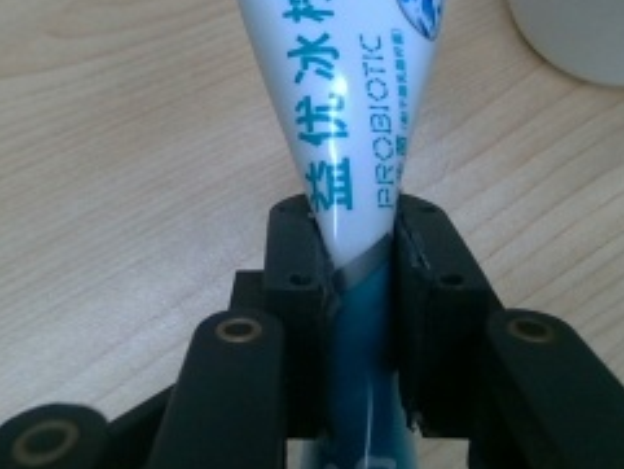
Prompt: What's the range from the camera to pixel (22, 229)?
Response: Somewhere near 6.8 inches.

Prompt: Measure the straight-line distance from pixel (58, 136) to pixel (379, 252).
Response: It's about 5.2 inches.

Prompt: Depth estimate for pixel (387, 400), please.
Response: 3.5 inches or so.

